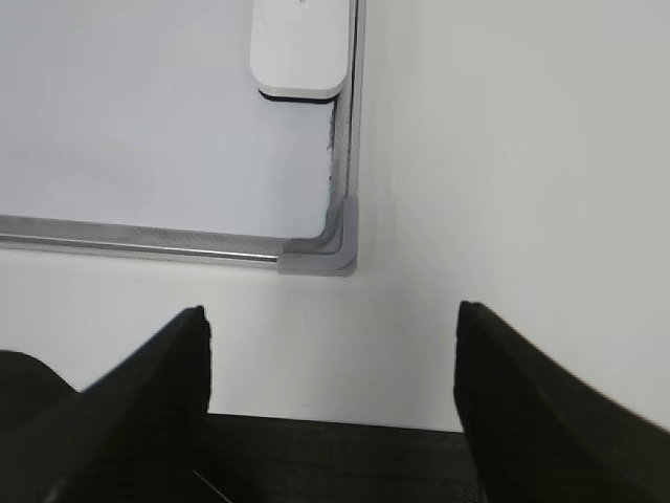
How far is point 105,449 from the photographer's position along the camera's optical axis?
68mm

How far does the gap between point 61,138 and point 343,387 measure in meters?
0.232

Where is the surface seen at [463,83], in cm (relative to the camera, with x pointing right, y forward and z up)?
(8.8, 36.1, 10.4)

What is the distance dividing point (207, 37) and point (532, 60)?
23.0 cm

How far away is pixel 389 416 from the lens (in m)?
0.283

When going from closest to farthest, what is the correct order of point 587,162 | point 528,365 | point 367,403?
point 528,365 < point 367,403 < point 587,162

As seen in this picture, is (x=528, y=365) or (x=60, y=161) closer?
(x=528, y=365)

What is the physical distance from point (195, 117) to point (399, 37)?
156 millimetres

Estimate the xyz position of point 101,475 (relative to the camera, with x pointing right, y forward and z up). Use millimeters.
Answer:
(-30, 65, -30)

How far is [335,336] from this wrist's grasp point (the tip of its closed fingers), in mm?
179

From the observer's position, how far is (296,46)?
0.318 metres

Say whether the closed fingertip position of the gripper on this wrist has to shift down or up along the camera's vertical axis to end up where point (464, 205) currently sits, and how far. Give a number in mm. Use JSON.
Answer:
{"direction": "up", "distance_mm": 42}

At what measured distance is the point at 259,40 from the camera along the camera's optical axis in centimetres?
32.0

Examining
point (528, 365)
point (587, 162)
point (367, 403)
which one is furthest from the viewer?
point (587, 162)

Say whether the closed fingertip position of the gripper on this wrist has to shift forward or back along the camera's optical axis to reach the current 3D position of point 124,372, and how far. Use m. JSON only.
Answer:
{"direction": "back", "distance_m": 0.033}

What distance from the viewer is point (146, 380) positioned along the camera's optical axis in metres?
0.085

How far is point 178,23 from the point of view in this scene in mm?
360

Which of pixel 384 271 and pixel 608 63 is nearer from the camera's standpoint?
pixel 384 271

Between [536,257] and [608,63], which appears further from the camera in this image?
[608,63]

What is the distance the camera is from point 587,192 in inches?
13.22

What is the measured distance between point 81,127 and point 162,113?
0.167ft

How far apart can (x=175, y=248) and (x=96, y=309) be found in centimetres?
5.5

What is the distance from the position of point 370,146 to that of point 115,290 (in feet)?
0.591

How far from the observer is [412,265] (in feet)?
1.030

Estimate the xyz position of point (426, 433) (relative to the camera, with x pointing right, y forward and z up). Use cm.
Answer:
(4.8, 28.0, -10.9)

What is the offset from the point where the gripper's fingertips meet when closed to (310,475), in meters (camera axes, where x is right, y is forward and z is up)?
(-0.013, 0.149, -0.101)

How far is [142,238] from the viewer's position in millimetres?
305
